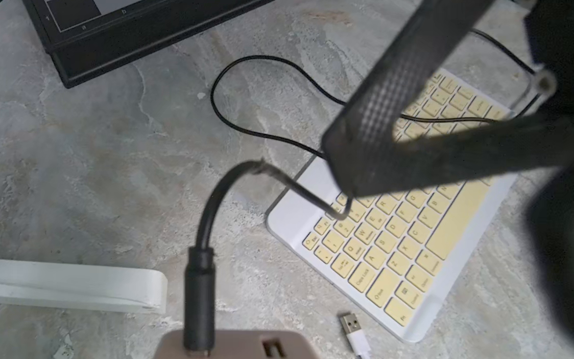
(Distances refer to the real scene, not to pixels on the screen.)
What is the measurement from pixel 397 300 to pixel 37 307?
11.19 inches

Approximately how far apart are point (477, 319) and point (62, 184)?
1.193ft

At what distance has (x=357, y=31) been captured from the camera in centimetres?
41.6

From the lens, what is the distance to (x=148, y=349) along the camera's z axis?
0.233m

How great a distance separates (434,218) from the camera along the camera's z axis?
0.320 metres

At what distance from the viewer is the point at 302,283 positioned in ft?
0.910

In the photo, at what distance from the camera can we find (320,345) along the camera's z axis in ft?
0.844

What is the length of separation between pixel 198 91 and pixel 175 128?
0.151 ft

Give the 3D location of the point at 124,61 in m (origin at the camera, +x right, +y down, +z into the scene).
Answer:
(-0.167, -0.112, 0.348)

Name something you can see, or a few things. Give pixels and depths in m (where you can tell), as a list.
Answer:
- black plug (199, 293): 0.076 m
- black cable (226, 183)

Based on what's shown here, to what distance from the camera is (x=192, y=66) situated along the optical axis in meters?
0.362

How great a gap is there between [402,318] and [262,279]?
111mm

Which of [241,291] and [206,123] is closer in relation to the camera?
[241,291]

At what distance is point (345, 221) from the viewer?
0.304 meters

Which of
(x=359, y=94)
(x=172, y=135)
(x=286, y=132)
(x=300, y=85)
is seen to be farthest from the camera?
(x=300, y=85)

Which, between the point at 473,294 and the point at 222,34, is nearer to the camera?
the point at 473,294

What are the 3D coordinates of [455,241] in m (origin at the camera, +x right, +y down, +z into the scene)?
(0.139, 0.052, 0.314)

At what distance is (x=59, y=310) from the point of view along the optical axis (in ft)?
0.764
